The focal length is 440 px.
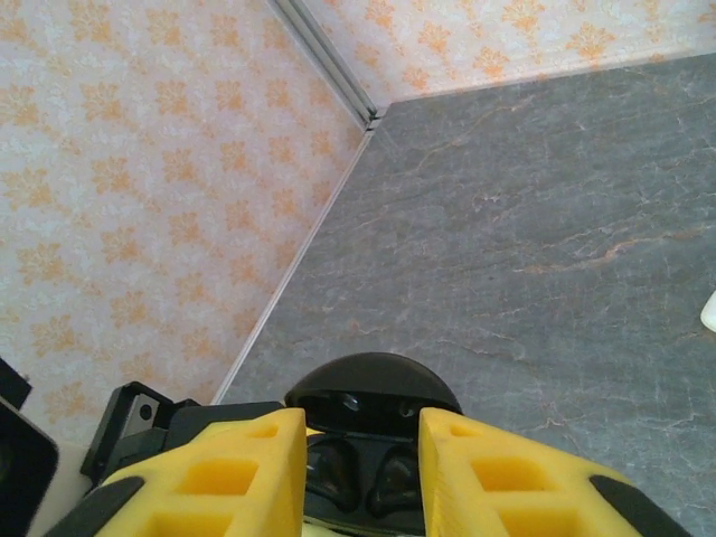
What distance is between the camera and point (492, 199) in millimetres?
563

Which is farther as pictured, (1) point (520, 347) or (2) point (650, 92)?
(2) point (650, 92)

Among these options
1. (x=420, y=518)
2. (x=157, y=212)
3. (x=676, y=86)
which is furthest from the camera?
(x=157, y=212)

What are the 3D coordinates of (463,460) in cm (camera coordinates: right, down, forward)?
(1.6, 3.1, 6.9)

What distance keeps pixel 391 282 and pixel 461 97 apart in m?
0.35

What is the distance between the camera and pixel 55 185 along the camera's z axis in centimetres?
54.4

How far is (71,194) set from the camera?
557 millimetres

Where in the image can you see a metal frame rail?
(324, 56)

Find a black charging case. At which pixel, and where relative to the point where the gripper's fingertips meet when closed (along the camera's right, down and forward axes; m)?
[375, 393], offset (0.003, -0.004, 0.011)

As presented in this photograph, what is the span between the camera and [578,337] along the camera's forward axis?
1.357ft

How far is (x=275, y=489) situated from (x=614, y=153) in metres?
0.55

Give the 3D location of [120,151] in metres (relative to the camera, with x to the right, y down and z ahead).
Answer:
(-0.330, -0.154, 0.591)

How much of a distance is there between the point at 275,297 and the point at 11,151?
0.39 m

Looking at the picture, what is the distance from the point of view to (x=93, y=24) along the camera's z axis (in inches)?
21.67

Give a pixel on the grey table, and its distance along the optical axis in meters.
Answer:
(538, 213), 0.513 meters

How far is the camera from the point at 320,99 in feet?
2.70

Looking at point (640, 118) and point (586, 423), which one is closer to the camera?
point (586, 423)

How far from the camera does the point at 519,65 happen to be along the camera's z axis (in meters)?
0.64

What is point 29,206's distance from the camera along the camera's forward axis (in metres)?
0.53
